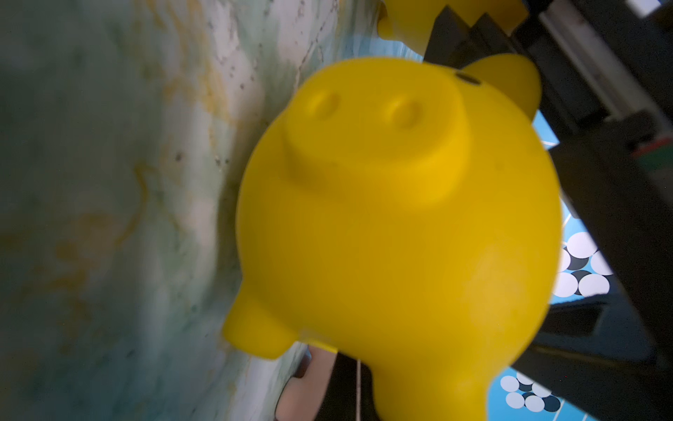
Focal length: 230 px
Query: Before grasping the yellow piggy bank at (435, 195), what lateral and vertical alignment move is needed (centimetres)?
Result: Approximately 1.8 cm to the right and 6.7 cm up.
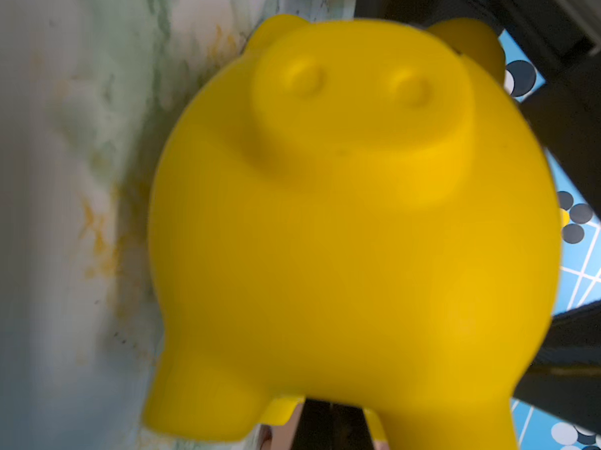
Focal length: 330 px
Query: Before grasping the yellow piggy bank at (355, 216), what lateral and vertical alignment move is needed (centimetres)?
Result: Approximately 0.6 cm to the right and 5.9 cm up.
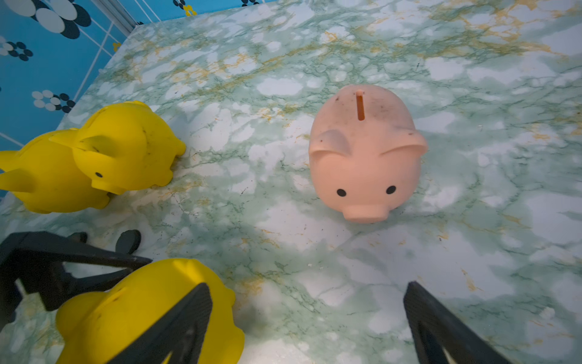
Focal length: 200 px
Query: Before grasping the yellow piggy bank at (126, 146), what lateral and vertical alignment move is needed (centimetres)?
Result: Approximately 22.2 cm to the left and 0.8 cm up.
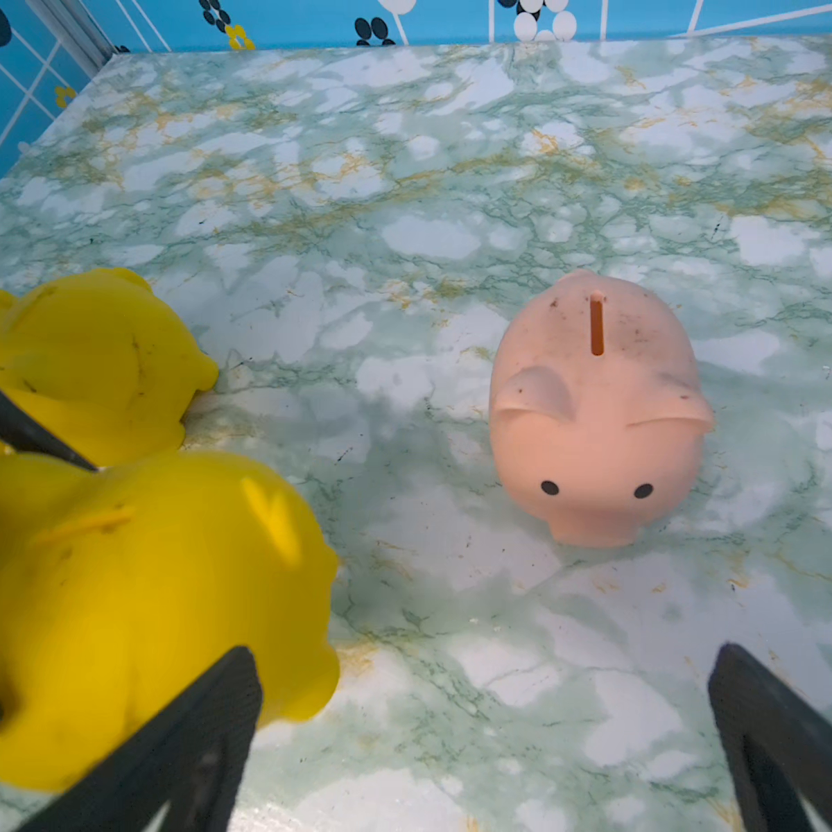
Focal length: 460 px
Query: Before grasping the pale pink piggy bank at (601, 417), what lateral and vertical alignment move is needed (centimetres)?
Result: Approximately 4.7 cm to the right and 0.6 cm up.
